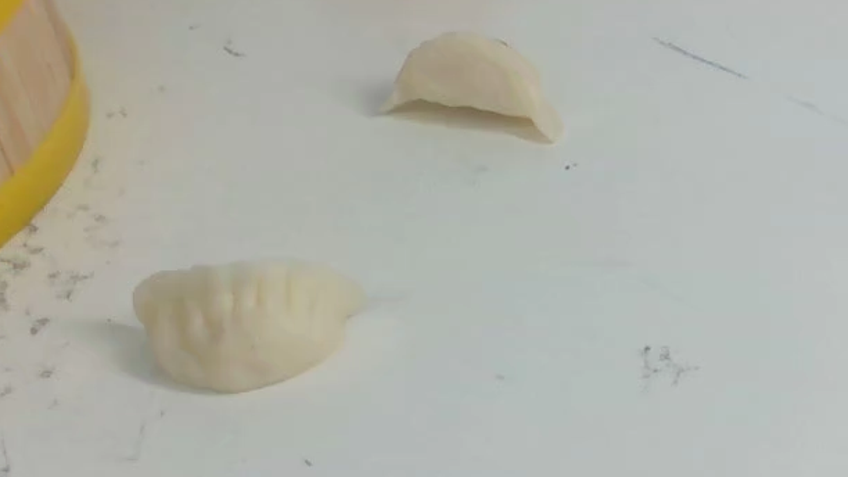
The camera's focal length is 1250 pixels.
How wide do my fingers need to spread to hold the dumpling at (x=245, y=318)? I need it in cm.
~3.2 centimetres.
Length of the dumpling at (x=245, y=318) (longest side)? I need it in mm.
~50 millimetres.
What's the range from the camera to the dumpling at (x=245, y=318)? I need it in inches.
~12.2 inches.
